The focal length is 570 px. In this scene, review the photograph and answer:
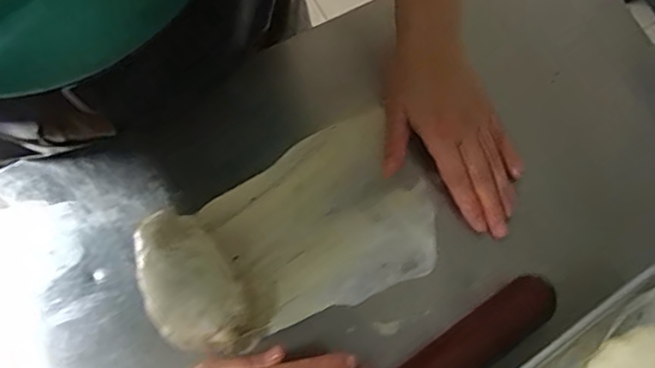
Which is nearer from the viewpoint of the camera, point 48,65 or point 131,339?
point 48,65

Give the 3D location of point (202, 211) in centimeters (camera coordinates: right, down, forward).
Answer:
(-9.9, 2.3, 46.5)

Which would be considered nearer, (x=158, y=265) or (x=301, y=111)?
(x=158, y=265)

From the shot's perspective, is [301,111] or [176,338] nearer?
[176,338]

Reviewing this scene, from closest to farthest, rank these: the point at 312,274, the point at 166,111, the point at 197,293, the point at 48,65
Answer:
the point at 48,65
the point at 197,293
the point at 312,274
the point at 166,111

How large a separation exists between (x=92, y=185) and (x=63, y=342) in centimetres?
12.5

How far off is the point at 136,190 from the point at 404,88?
0.23 meters

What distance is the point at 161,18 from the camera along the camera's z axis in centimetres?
35.3

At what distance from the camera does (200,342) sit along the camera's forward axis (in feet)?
1.33

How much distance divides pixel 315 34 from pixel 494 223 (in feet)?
0.97

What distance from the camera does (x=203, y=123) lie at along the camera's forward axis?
624mm

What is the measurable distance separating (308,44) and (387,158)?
0.22 meters

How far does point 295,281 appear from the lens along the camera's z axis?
0.45 meters

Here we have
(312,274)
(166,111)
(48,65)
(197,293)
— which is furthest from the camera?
(166,111)

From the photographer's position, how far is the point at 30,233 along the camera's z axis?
0.47 metres

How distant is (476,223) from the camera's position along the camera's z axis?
1.488 feet

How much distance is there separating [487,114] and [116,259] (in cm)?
31.6

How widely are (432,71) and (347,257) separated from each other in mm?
160

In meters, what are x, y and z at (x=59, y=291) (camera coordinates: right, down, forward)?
(-0.204, 0.083, 0.451)

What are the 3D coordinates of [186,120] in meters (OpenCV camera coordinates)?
(-0.145, -0.064, 0.619)

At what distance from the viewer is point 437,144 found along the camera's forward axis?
45.7 centimetres

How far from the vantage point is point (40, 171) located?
486 millimetres

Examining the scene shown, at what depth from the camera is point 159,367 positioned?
0.43 meters
